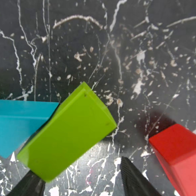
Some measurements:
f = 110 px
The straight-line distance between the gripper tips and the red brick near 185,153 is 72 mm.
